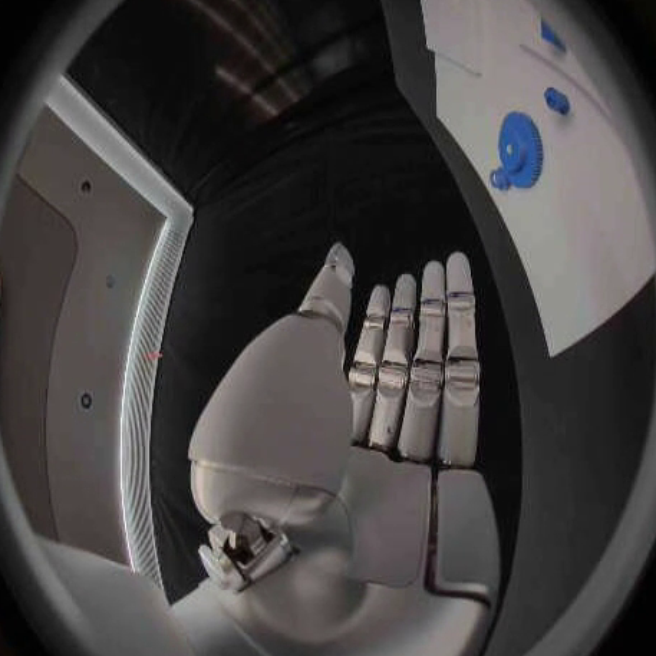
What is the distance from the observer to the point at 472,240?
0.568 meters

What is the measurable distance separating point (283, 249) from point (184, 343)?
82.6cm

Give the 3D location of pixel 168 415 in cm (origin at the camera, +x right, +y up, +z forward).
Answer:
(-104.4, -45.4, 97.0)

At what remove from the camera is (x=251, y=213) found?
3.624ft

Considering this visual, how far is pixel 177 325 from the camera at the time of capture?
1155mm

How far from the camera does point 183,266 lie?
4.441 ft

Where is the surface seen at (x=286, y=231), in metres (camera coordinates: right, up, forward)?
(-0.210, 0.389, 0.926)

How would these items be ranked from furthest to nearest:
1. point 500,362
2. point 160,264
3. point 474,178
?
1. point 160,264
2. point 500,362
3. point 474,178

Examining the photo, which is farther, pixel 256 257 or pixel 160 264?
pixel 160 264

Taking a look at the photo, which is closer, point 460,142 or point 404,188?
point 460,142

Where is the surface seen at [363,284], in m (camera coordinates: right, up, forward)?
(0.129, 0.125, 0.693)

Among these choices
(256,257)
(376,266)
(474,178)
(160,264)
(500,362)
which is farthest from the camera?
(160,264)

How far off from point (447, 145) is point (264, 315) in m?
0.798

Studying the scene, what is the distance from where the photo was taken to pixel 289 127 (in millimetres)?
1091

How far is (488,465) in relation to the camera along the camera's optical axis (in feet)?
1.184

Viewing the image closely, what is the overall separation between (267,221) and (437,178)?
886mm

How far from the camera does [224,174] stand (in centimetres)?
134.5

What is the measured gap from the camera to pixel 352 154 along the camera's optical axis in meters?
0.905

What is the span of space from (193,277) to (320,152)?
1119 millimetres

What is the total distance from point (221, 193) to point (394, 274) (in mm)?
1600

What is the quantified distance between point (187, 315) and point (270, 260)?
0.733 metres

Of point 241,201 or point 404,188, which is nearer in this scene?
point 404,188

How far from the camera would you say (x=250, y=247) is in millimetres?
1010
